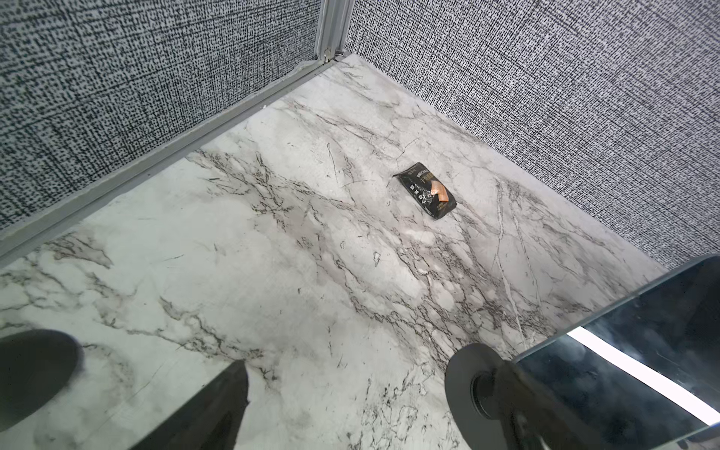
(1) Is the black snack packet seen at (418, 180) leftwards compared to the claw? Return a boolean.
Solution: False
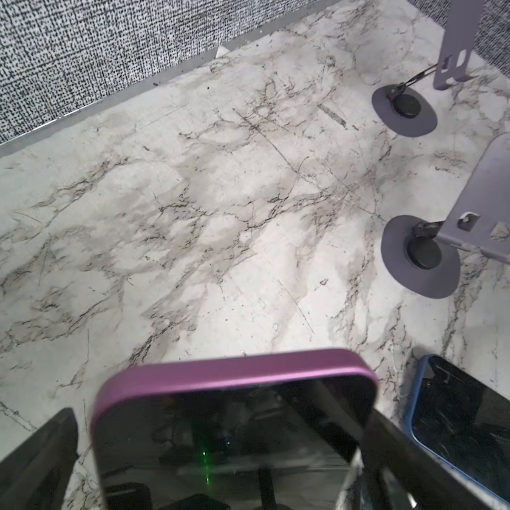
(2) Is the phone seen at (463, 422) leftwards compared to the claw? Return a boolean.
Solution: False
